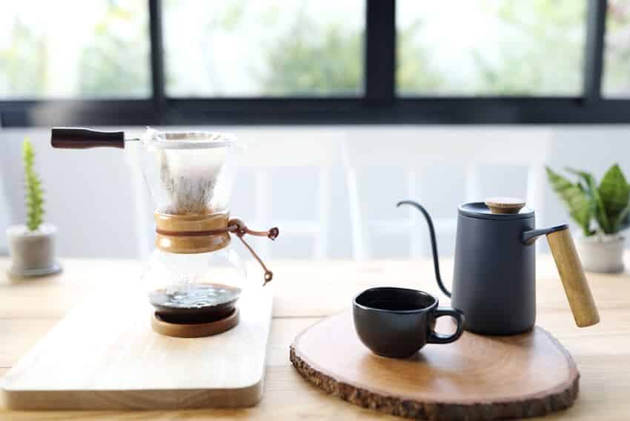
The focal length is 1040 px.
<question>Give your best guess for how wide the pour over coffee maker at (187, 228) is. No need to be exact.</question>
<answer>about 5 inches</answer>
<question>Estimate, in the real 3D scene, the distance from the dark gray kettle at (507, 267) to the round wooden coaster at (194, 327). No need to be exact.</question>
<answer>about 13 inches</answer>
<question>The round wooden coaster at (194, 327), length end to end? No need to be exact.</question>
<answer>about 4 inches</answer>
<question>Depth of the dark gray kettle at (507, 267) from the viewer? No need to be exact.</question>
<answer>about 43 inches</answer>
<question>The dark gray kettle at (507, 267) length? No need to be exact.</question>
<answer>about 9 inches</answer>
